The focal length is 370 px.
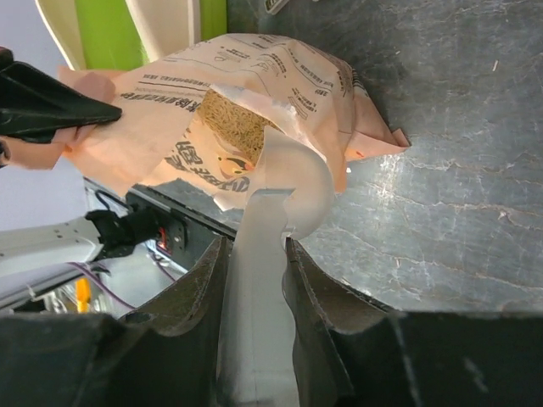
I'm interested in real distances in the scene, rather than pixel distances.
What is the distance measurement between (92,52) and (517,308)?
65.6 centimetres

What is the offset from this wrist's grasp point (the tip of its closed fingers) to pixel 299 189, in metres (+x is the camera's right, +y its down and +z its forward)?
(0.020, -0.025, 0.040)

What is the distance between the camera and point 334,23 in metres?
0.383

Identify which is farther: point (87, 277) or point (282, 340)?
point (87, 277)

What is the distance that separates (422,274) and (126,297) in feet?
2.578

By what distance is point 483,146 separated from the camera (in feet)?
1.080

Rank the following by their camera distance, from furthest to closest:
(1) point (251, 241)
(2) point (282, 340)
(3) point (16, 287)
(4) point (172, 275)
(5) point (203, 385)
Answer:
(3) point (16, 287) > (4) point (172, 275) > (1) point (251, 241) > (2) point (282, 340) > (5) point (203, 385)

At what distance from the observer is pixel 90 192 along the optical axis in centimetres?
90.8

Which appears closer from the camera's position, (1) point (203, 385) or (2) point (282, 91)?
(1) point (203, 385)

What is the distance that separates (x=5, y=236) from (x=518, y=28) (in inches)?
24.45

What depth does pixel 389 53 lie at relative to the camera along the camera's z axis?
358 millimetres

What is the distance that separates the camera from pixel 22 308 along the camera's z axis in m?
0.859

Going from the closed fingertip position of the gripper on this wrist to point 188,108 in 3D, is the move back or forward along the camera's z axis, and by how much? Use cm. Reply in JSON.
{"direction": "forward", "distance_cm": 11.9}

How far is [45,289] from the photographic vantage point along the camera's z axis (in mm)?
892

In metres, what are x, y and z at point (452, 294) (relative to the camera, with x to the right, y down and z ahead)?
(0.191, 0.096, 0.387)

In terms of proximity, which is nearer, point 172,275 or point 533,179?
point 533,179

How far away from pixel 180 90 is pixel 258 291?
213mm

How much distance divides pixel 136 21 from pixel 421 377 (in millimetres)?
428

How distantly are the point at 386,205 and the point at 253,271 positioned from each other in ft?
1.008

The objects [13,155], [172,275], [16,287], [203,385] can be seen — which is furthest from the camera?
[16,287]

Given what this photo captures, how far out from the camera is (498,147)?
32.2 cm

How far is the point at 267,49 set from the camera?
0.320 m

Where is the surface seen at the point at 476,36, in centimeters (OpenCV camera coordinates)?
(17.2, -14.0, 30.9)

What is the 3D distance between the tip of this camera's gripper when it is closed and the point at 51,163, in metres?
0.197

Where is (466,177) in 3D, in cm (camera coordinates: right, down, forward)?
(18.3, -2.4, 34.6)

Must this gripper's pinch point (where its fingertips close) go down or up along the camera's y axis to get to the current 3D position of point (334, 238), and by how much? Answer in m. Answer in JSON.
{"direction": "down", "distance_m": 0.027}

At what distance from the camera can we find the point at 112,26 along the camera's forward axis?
58.2cm
